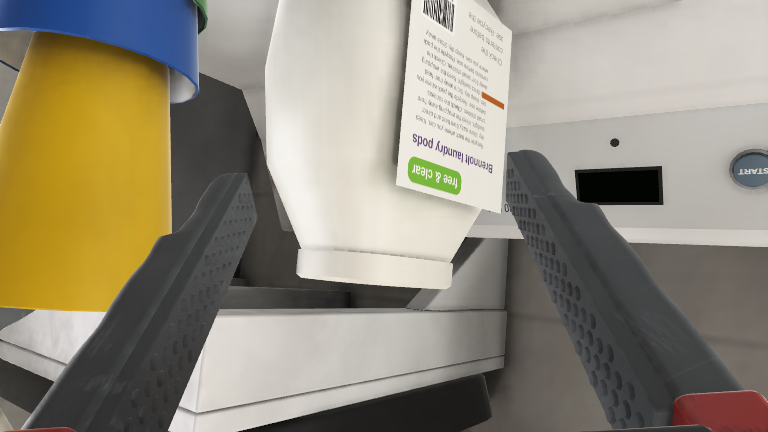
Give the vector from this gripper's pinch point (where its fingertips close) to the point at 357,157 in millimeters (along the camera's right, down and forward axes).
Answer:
(-15, -28, 166)

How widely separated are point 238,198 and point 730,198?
0.447 meters

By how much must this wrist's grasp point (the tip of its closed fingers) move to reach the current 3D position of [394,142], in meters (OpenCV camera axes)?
(0.009, -0.038, 0.172)

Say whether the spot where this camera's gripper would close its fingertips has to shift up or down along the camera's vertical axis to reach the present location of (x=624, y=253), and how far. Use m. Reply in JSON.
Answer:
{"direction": "down", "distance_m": 0.017}

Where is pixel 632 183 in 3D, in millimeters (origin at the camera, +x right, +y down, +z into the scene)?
(230, -30, 485)

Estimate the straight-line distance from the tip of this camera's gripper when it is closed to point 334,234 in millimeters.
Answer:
194

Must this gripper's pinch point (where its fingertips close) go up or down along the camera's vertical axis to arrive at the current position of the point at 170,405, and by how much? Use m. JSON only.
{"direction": "down", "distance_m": 0.046}

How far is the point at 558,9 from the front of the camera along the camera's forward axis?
0.443 meters

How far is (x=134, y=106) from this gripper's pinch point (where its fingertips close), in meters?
0.129

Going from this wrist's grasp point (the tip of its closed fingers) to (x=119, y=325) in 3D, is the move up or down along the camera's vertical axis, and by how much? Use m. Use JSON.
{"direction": "down", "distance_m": 0.031}

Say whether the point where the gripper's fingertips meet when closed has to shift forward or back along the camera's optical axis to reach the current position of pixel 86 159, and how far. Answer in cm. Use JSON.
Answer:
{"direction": "forward", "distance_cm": 4.4}

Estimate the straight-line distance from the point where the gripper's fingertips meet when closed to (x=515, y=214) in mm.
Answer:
44

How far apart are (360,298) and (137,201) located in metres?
0.798

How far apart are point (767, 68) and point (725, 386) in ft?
1.423

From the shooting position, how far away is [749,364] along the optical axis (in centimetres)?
64.4

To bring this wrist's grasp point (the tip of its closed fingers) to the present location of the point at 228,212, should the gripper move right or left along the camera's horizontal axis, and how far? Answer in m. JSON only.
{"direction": "left", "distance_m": 0.041}

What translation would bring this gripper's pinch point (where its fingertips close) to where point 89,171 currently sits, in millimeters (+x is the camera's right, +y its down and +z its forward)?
(-117, -8, 44)

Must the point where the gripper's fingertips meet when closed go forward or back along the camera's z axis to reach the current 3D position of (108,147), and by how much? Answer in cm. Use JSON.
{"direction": "forward", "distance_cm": 5.0}

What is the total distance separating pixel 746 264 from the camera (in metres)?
0.659

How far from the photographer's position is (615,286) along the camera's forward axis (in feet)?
0.325
